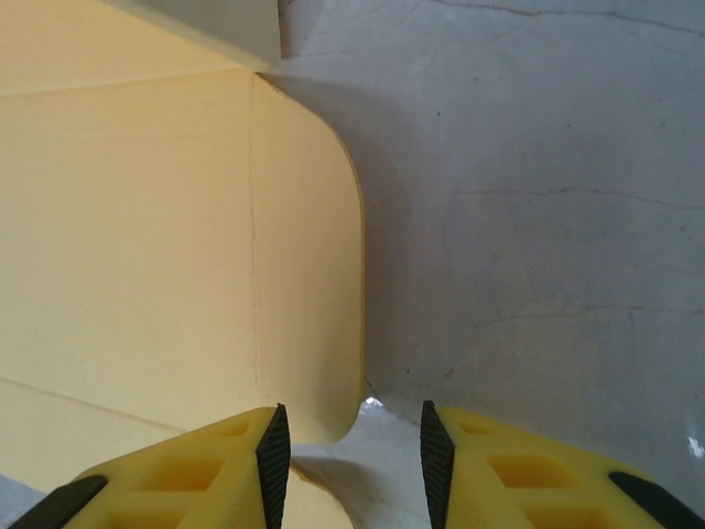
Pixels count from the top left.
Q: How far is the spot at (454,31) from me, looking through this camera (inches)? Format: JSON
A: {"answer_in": 3.4}
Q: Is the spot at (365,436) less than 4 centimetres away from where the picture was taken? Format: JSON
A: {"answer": false}
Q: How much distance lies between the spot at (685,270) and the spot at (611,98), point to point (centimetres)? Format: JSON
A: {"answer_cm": 3.4}
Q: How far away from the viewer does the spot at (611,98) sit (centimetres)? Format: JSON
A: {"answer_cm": 7.7}
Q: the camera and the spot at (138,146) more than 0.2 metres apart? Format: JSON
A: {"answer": false}
